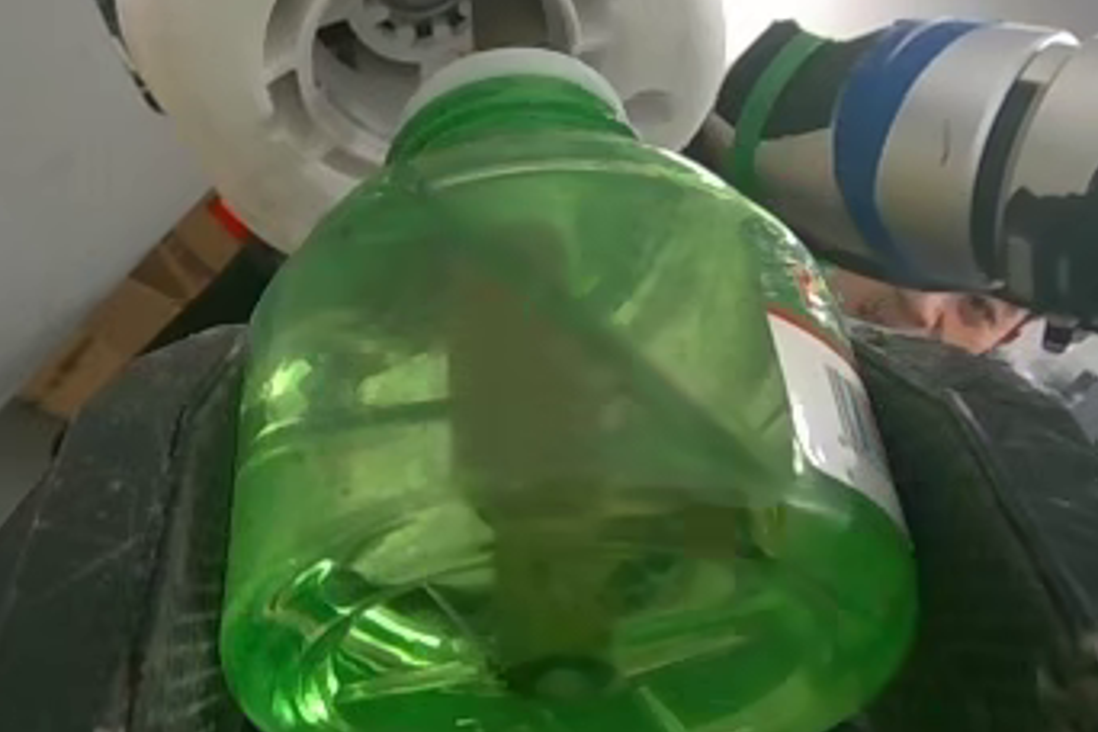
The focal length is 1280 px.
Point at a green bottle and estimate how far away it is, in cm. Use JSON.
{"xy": [573, 537], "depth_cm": 6.9}
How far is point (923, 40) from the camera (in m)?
0.314
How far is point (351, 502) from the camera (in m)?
0.072
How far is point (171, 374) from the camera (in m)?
0.085
